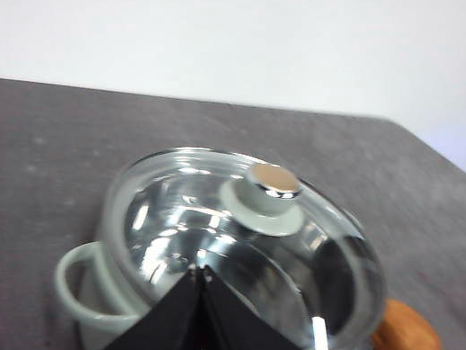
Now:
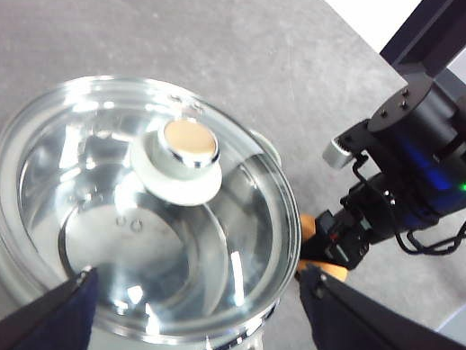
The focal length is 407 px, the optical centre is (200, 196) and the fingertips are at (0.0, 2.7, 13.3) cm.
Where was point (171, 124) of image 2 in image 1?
[258, 165]
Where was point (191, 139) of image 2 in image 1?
[276, 178]
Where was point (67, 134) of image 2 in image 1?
[167, 193]
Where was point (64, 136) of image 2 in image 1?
[165, 194]
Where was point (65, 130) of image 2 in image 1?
[166, 189]
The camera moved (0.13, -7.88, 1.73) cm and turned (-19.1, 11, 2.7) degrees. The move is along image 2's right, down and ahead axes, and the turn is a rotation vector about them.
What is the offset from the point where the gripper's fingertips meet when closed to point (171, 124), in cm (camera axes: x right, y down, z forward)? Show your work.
In image 1: (258, 165)
Lens distortion: small
Without the rotation = (258, 165) rotated by (19.1, -11, -2.7) degrees = (175, 19)
Disparity in y = 19 - 124 = -105 px
Pixels from centre = 19 - 196 = -177 px
Depth = (focal length × move down - pixels from centre × move ahead) / disparity = (407 × (-7.88) - (-177) × 1.73) / (-105) = (-3207.16 - (-306.21)) / (-105) = -2900.95 / (-105) = 27.6 cm
Right of the camera = (x - centre x) × depth / focal length = (171 - 200) × 27.6 / 407 = -2.0 cm
Down from the camera = (y - centre y) × depth / focal length = (124 - 196) × 27.6 / 407 = -4.9 cm
Offset = (right, down, depth) - fingertips = (-2.0, -4.9, 27.6) - (0.0, 2.7, 13.3) = (-2.0, -7.6, 14.3) cm
Is that point where the fingertips would close? no
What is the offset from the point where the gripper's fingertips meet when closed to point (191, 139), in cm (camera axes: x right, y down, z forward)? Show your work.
In image 1: (276, 178)
Lens distortion: small
Without the rotation = (276, 178) rotated by (19.1, -11, -2.7) degrees = (195, 34)
Disparity in y = 34 - 139 = -105 px
Pixels from centre = 34 - 196 = -162 px
Depth = (focal length × move down - pixels from centre × move ahead) / disparity = (407 × (-7.88) - (-162) × 1.73) / (-105) = (-3207.16 - (-280.26)) / (-105) = -2926.9 / (-105) = 27.9 cm
Right of the camera = (x - centre x) × depth / focal length = (191 - 200) × 27.9 / 407 = -0.6 cm
Down from the camera = (y - centre y) × depth / focal length = (139 - 196) × 27.9 / 407 = -3.9 cm
Offset = (right, down, depth) - fingertips = (-0.6, -3.9, 27.9) - (0.0, 2.7, 13.3) = (-0.6, -6.6, 14.6) cm
Is that point where the fingertips would close? no
